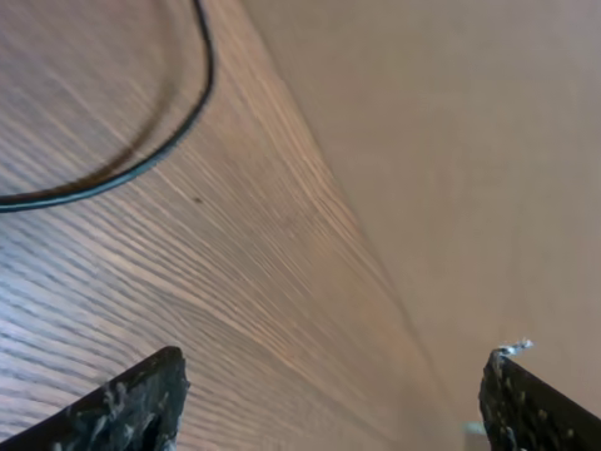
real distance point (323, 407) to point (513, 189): 0.241 m
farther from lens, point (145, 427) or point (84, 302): point (84, 302)
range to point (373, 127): 0.312 m
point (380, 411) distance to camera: 0.452 m
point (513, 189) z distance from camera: 0.324 m
